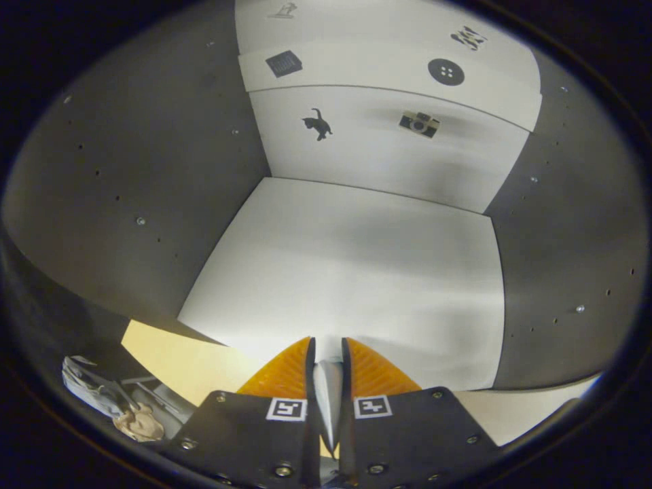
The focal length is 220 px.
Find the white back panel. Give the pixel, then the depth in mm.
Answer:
(378, 153), 257 mm

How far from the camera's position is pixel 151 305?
0.15 metres

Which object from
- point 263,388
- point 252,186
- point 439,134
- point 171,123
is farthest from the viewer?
point 252,186

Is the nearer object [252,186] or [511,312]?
[511,312]

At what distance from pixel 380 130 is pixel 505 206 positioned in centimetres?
19.0

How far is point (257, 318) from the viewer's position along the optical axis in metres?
0.18

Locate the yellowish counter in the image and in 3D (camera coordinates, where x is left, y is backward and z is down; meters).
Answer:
(181, 359), at (0.380, -0.414, 0.339)

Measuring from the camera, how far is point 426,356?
0.15 metres

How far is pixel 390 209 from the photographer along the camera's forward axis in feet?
0.84

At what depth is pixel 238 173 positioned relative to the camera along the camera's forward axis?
253 millimetres

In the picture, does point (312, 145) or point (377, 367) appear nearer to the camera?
point (377, 367)

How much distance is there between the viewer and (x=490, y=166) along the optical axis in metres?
0.21

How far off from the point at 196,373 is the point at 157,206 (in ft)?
1.65

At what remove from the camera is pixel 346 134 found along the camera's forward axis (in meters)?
0.24

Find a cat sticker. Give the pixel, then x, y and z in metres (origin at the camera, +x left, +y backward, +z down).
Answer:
[317, 125], at (0.011, -0.244, -0.173)

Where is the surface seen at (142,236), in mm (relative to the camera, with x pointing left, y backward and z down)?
(152, -139, -10)

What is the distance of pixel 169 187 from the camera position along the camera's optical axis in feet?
0.51

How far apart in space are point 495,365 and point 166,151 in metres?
0.37

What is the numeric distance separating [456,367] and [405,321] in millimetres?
72

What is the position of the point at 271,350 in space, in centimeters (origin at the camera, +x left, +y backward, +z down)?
(4.6, -16.3, 10.2)
